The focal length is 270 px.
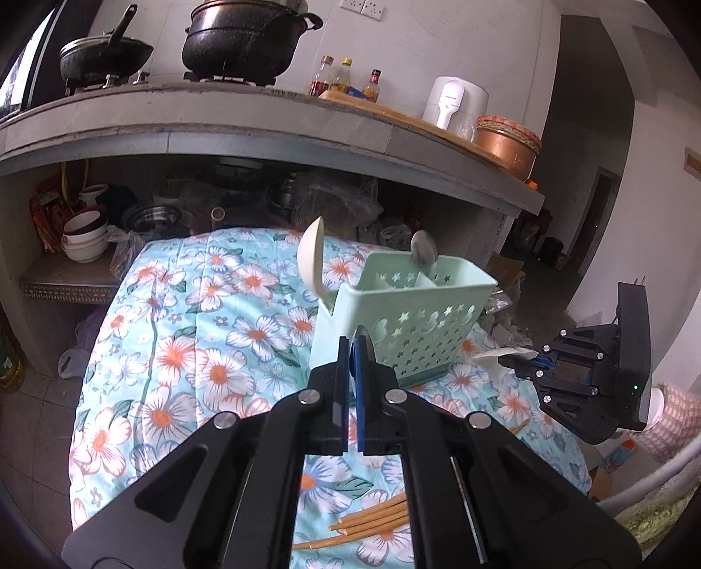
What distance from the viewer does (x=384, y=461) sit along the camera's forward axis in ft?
0.651

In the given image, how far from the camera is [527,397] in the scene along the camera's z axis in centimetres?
30.5

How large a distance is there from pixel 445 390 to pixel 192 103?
0.525 metres

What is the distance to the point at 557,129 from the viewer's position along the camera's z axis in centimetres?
323.8

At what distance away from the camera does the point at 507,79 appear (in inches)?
37.88

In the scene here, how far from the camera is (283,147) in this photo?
1.325 feet

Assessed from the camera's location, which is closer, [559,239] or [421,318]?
[421,318]

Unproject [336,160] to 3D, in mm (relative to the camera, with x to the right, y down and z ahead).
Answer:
(-28, -215, 458)

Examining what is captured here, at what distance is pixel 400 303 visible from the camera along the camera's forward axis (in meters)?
0.204

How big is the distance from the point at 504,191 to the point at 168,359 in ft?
2.497

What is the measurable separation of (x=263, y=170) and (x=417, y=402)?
2.766 feet

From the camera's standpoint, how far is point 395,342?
232 mm

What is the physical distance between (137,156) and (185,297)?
2.634ft

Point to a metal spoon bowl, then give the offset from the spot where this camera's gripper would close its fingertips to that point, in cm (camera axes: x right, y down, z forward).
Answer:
(423, 251), offset (7.5, -6.3, 14.7)

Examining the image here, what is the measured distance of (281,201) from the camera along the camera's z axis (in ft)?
2.848

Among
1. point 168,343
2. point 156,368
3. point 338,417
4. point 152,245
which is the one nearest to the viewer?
point 338,417

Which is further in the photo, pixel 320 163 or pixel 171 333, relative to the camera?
pixel 320 163

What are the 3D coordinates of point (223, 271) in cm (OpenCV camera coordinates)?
(-18.3, -1.0, 35.2)
